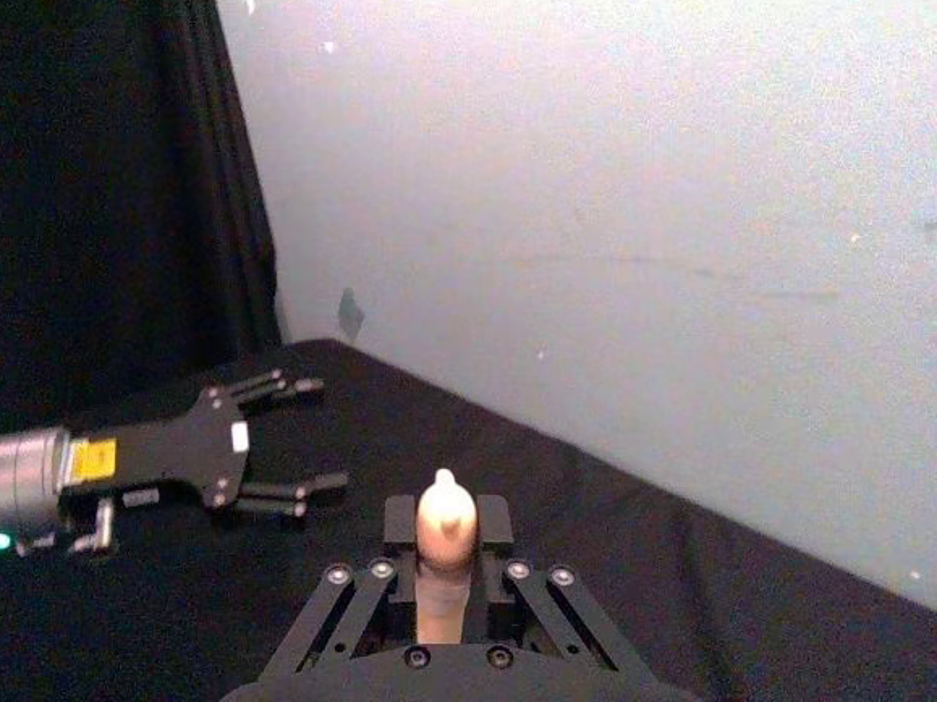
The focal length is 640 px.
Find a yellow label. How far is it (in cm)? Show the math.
Pixel: (93, 455)
Edges: (73, 460), (115, 460)
Size in pixels = 115 − 73 = 42 px
True size ≈ 2.2 cm
Distance from the camera = focal length × true size / size in pixels = 640 × 2.2 / 42 = 33.5 cm
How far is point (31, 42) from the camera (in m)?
0.81
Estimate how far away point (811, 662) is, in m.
0.33
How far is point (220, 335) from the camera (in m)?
1.00
